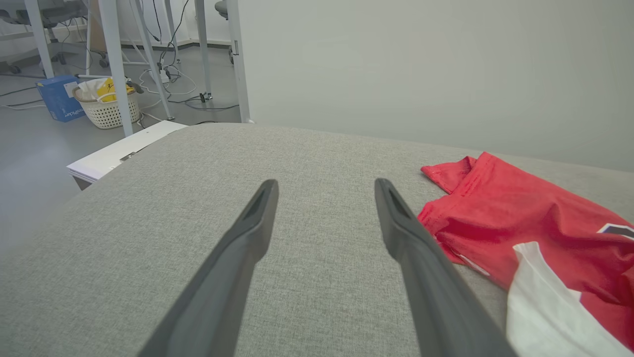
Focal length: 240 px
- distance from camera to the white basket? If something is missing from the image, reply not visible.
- 1126 millimetres
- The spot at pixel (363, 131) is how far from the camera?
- 671 millimetres
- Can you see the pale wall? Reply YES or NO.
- YES
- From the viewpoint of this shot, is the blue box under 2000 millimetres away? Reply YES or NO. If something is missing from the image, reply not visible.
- YES
